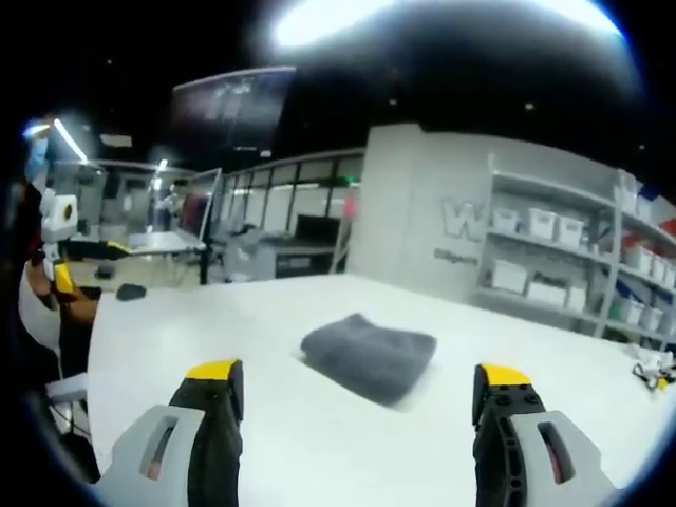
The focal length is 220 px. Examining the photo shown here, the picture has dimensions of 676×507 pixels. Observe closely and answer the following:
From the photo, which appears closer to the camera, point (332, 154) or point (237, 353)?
point (237, 353)

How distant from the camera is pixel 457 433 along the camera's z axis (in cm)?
21.2

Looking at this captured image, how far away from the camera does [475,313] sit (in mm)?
812

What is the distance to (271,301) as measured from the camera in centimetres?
61.3

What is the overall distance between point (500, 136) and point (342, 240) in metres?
2.507

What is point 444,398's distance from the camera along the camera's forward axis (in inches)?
11.51

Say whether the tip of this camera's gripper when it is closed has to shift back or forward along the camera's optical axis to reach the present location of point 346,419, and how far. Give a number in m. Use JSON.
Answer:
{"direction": "forward", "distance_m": 0.110}

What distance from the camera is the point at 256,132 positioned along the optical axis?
0.544 m

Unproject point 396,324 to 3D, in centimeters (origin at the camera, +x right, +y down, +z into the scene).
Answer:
(12.6, 17.2, 60.0)

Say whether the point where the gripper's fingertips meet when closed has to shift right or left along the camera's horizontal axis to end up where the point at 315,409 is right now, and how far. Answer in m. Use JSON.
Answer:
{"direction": "left", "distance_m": 0.059}

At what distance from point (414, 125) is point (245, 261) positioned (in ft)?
8.881

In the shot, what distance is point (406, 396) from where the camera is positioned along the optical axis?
0.298 metres

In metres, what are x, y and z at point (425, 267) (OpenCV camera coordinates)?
(0.895, 0.057, 2.629)

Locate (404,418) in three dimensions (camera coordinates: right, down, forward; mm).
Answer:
(72, 213, 247)

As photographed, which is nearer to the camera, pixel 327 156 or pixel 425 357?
pixel 425 357

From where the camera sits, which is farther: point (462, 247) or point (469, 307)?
point (462, 247)

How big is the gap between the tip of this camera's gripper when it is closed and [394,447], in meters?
0.180

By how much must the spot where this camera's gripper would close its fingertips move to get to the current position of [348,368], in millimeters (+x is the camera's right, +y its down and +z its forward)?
(-16, 99, 178)

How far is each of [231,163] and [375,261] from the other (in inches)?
91.39

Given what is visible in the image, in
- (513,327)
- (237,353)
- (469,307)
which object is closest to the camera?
(237,353)

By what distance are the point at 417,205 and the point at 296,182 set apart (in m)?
2.838

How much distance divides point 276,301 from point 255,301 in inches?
2.50

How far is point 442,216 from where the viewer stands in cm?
250.4

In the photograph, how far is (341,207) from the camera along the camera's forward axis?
385.4cm

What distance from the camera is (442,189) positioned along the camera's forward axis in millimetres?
2495

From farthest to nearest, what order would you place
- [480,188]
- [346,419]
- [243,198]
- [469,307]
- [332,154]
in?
1. [243,198]
2. [332,154]
3. [480,188]
4. [469,307]
5. [346,419]

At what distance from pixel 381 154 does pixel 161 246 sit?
2.790 m
